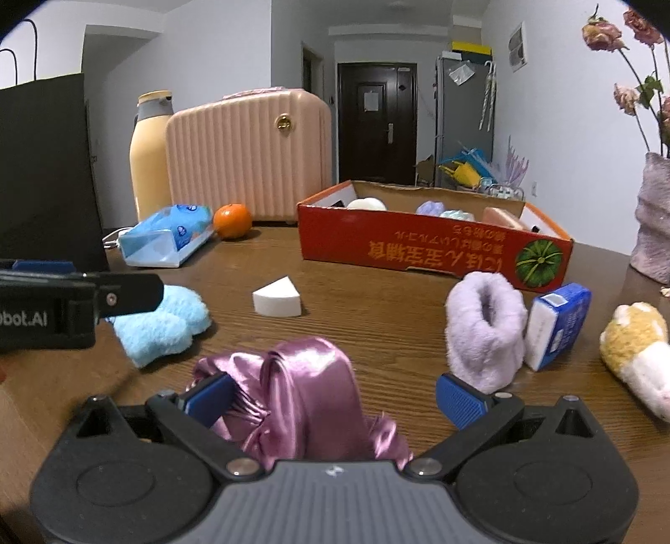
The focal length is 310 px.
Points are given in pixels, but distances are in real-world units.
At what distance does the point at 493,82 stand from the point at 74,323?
3.250 metres

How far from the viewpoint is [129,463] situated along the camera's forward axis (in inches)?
1.87

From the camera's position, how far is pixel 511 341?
6.57 inches

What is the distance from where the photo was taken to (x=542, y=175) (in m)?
1.390

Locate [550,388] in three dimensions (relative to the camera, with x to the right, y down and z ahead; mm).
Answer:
(161, 64, 186)

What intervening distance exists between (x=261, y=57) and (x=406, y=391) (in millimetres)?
2989

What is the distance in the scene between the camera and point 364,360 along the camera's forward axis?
8.91 inches

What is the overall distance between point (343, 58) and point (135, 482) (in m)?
5.155

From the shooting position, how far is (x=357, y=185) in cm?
54.4

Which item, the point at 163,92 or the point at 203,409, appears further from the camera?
the point at 163,92

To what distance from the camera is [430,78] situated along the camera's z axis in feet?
11.595

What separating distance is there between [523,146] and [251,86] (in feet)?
7.495

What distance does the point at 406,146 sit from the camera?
420.1 cm

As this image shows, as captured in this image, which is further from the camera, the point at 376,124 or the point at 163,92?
the point at 376,124

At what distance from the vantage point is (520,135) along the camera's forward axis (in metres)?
1.668

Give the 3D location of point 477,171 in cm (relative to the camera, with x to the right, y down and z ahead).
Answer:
(117.4, -108.0, 223.0)

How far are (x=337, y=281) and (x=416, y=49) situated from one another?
15.957 ft

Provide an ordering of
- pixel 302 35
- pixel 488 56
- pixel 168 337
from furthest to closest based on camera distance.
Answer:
pixel 302 35, pixel 488 56, pixel 168 337

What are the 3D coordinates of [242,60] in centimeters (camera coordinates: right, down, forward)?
(-84.3, -219.0, 209.8)

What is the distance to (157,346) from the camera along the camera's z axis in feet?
0.692

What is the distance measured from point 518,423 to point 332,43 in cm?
520.7

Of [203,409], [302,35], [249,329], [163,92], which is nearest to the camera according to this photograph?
[203,409]

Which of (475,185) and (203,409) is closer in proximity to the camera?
(203,409)
